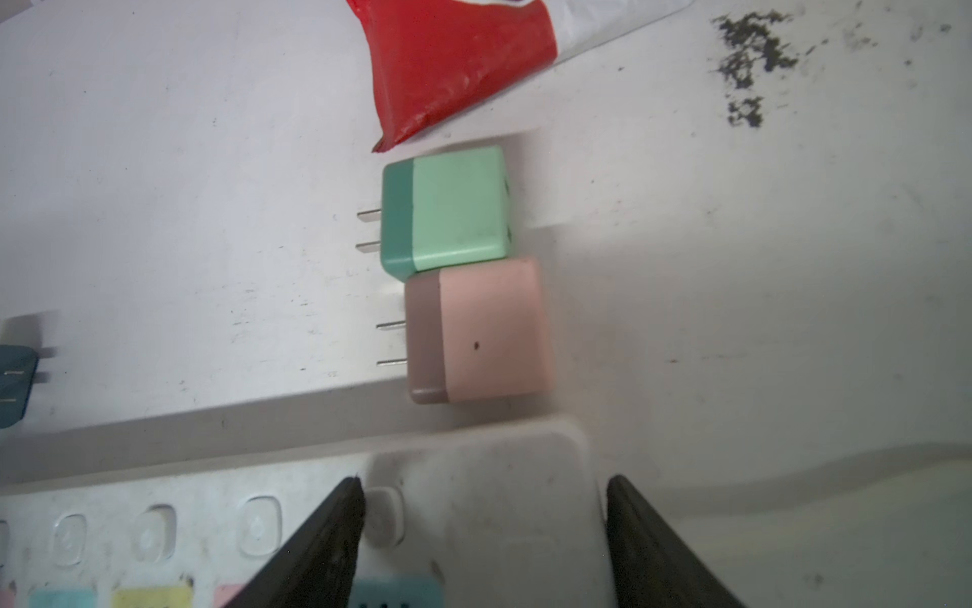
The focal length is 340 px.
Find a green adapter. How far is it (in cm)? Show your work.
Location: (443, 193)
Opposite edges: (381, 224), (509, 203)
Size in pixels = sqrt((509 - 381)^2 + (224 - 203)^2) = 130 px
Actual size: about 4.6 cm
Depth = focal length * actual size / size in pixels = 340 * 4.6 / 130 = 12.0 cm
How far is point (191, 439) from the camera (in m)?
0.16
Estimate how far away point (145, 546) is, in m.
0.11
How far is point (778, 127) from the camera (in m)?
0.12
